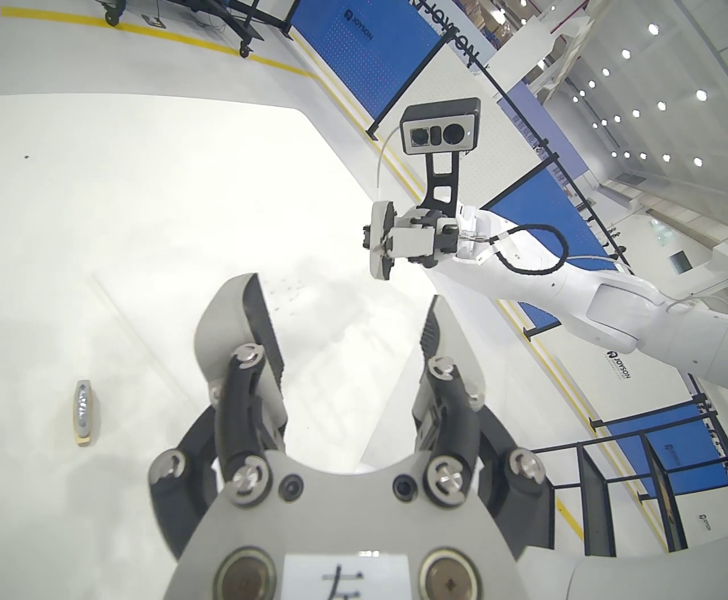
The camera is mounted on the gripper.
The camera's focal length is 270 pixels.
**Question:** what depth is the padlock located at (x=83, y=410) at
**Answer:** 0.5 feet

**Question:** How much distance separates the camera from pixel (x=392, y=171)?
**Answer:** 9.7 feet

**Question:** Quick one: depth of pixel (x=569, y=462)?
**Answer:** 8.2 feet

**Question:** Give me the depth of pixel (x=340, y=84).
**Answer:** 9.7 feet

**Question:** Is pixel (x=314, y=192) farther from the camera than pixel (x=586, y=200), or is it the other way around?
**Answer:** pixel (x=586, y=200)

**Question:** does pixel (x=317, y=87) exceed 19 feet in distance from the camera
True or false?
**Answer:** false

